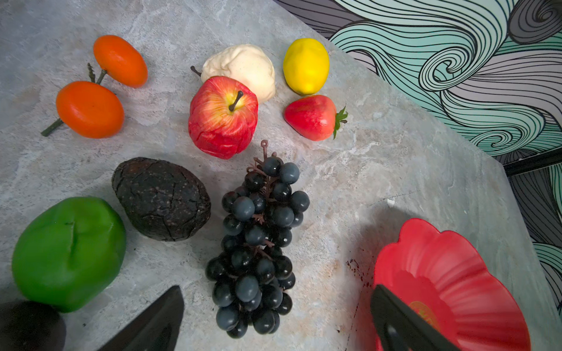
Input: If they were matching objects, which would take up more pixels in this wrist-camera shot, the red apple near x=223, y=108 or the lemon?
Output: the red apple
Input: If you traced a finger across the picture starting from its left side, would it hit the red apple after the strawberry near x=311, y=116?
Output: no
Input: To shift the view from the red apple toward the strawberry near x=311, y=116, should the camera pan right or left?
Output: right
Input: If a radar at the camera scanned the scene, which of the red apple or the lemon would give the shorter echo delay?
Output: the red apple
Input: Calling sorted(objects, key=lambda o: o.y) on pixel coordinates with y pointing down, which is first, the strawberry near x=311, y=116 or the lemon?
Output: the lemon
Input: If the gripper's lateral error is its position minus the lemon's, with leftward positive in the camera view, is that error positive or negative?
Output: positive
